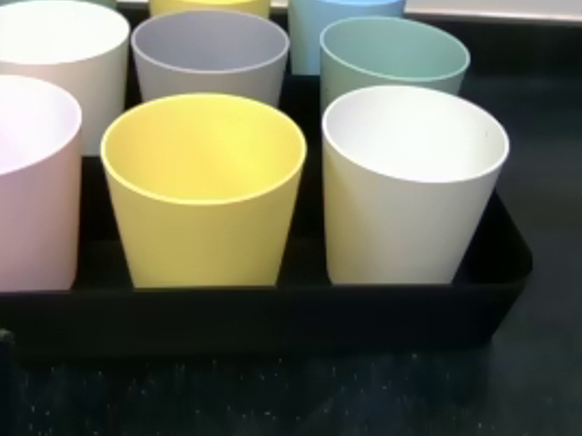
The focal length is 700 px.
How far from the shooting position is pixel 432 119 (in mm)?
315

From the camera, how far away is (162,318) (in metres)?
0.277

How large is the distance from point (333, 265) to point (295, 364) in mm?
47

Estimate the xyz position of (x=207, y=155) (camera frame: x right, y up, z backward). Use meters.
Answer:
(-0.036, 0.028, -0.307)

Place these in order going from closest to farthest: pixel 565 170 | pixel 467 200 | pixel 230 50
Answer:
pixel 467 200 < pixel 230 50 < pixel 565 170

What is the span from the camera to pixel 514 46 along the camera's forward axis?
1.692 feet

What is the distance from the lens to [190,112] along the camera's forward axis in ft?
0.969

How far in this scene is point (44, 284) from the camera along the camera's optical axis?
284 mm

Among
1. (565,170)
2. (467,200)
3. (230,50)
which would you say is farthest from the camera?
(565,170)

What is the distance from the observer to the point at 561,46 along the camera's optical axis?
52.0cm

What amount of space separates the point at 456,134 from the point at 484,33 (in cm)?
23.0

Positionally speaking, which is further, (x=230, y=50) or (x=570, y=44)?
(x=570, y=44)

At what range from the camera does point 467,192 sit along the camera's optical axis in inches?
10.51

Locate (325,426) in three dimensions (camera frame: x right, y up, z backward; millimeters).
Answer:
(14, -80, -274)

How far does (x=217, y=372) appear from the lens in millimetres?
292

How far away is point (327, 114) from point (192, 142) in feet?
0.196

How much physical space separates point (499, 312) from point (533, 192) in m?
0.157

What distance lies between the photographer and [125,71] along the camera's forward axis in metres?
0.354

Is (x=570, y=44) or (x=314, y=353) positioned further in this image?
(x=570, y=44)

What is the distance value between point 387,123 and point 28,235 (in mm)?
161

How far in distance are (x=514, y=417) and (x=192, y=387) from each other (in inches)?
5.09

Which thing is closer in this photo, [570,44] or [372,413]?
[372,413]

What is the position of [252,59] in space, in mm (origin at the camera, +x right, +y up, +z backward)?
(-21, 87, -375)
